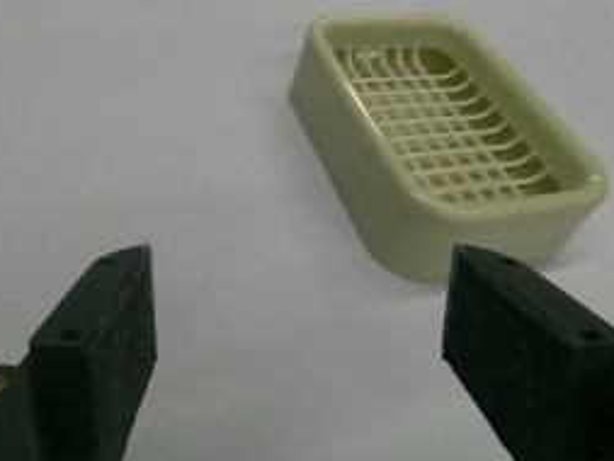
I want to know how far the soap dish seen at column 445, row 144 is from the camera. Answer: 222 mm
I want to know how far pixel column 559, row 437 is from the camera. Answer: 75 mm
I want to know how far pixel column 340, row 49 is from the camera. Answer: 244 mm
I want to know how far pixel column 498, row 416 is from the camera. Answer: 89 mm
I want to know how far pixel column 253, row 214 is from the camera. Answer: 196 mm
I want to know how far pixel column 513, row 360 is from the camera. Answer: 86 mm
